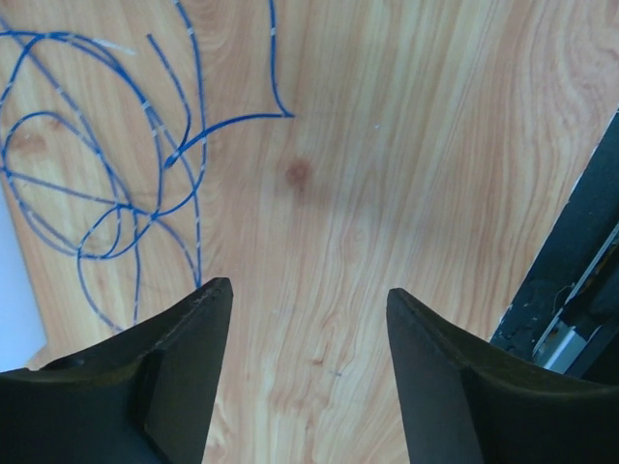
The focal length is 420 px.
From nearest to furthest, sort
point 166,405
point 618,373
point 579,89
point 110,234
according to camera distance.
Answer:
point 166,405 < point 579,89 < point 618,373 < point 110,234

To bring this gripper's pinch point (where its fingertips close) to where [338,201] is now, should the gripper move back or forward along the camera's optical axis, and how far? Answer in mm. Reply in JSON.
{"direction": "forward", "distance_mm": 54}

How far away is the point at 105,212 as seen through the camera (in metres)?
0.256

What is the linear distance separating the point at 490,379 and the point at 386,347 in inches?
7.32

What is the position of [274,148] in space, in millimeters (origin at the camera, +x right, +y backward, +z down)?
(-17, -198, -40)

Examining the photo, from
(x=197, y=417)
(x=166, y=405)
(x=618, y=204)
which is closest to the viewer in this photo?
(x=166, y=405)

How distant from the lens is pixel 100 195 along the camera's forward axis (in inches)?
9.83

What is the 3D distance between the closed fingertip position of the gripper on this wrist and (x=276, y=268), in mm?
91

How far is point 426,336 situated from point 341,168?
0.367 ft

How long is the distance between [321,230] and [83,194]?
0.489ft

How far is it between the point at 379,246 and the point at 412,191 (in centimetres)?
3.4

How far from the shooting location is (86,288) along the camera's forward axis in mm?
304

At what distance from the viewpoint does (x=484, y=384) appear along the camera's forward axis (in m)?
0.065

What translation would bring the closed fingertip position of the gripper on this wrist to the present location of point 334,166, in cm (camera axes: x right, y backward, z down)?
(1.2, -4.5, -5.0)

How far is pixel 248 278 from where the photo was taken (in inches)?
9.83

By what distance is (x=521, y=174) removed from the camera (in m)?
0.171

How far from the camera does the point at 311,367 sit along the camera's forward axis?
27.5 cm

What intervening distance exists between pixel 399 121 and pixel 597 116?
0.072 m

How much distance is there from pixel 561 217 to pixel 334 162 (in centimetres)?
10.3

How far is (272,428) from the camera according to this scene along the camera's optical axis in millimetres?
330

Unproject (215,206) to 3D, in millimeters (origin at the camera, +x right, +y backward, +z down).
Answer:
(-51, -228, -14)

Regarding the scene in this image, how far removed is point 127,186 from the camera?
0.239 metres

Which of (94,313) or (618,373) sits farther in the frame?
(94,313)

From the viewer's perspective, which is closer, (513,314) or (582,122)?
(582,122)

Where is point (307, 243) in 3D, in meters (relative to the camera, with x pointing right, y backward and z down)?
(-0.001, -0.222, 0.006)

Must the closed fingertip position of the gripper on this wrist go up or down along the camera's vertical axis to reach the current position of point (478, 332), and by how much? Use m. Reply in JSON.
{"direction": "down", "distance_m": 0.033}

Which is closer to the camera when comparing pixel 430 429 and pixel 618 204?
pixel 430 429
